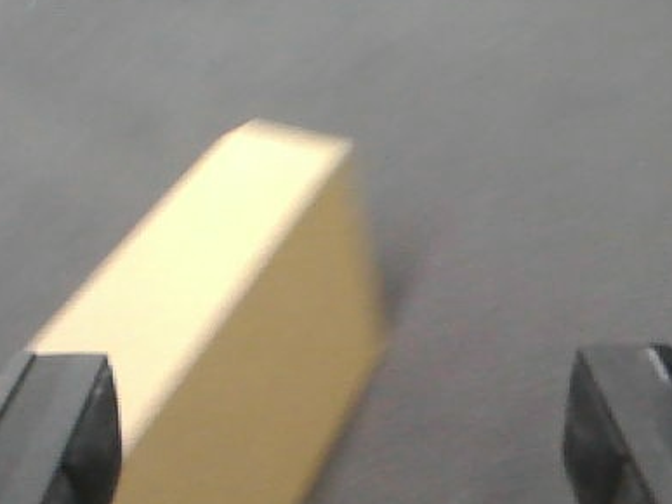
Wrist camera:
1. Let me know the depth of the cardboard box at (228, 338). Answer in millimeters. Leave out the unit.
331
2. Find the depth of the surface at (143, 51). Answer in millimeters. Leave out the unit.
776
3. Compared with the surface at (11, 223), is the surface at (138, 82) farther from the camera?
Yes.
